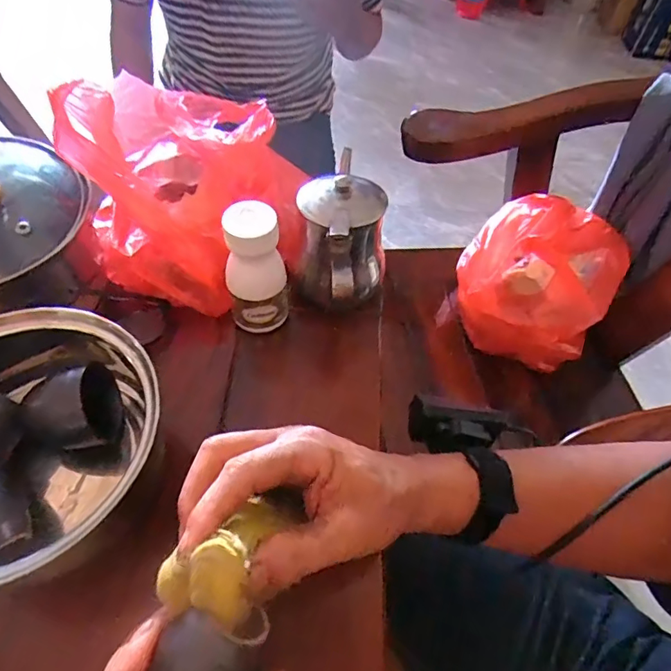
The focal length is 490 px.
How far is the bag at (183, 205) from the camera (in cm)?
43.7
